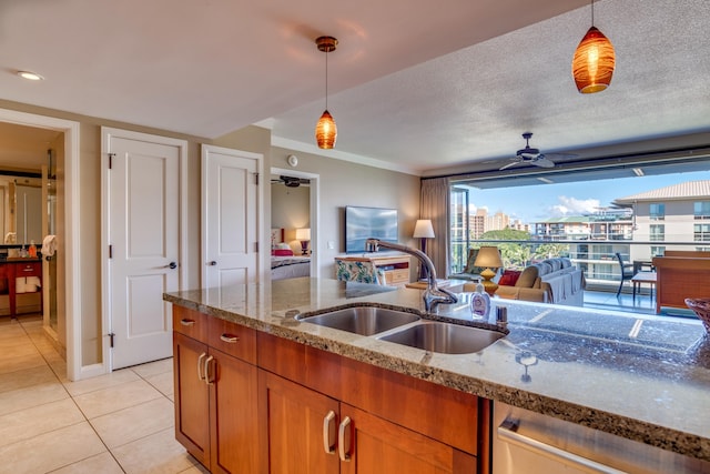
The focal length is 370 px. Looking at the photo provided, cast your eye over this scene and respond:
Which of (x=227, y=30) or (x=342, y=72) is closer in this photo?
(x=227, y=30)

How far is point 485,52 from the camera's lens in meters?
2.67

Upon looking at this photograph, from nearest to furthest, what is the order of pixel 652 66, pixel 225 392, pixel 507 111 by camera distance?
pixel 225 392
pixel 652 66
pixel 507 111

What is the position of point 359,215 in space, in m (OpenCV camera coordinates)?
(0.08, -0.36, 6.17)

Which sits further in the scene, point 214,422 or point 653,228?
point 653,228

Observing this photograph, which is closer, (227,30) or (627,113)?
(227,30)

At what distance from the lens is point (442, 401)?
2.94ft

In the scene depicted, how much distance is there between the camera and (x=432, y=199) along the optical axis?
7.55m

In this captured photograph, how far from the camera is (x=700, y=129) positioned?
15.2 feet

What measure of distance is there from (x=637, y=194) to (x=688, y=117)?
235 cm

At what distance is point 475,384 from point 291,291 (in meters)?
1.42

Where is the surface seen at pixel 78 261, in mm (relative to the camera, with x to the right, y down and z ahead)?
(-2328, 205, 3074)

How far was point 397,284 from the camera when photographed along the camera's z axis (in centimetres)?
621

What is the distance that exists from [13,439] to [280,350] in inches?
84.1

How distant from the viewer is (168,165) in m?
3.55

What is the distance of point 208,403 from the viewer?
1722mm

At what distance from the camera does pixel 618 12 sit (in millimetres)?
2191

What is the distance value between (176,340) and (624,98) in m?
4.34

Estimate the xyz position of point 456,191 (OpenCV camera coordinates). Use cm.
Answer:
(210, -94, 756)

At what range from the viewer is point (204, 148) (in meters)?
3.75

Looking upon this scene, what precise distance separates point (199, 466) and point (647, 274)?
258 inches

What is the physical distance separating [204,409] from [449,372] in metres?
1.39

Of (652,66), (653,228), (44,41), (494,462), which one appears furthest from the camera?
(653,228)
